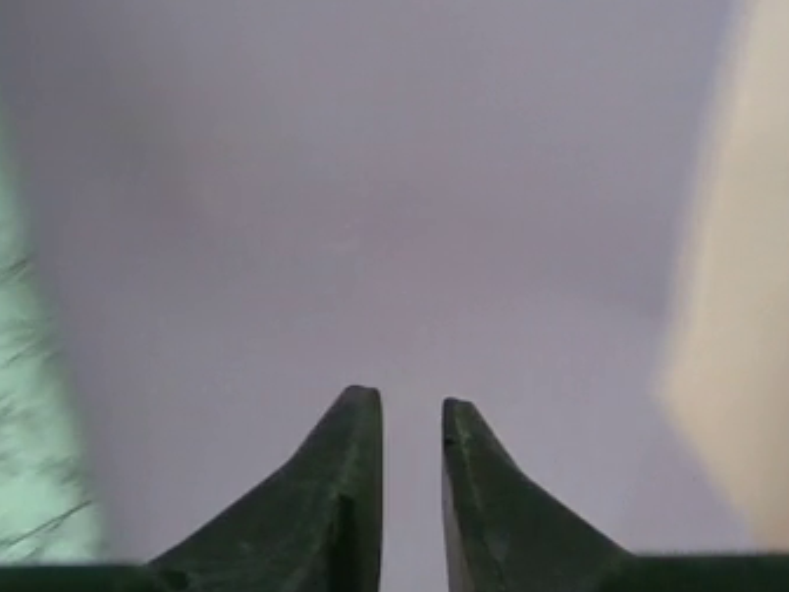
Would the gripper still be short of the lilac paper at <355, 10> after advancing 7.8 cm in the direction it points? Reply YES or NO.
YES.
Measure the sideways offset of the lilac paper at <355, 10> from the jaws.
Left: 1.7 cm.
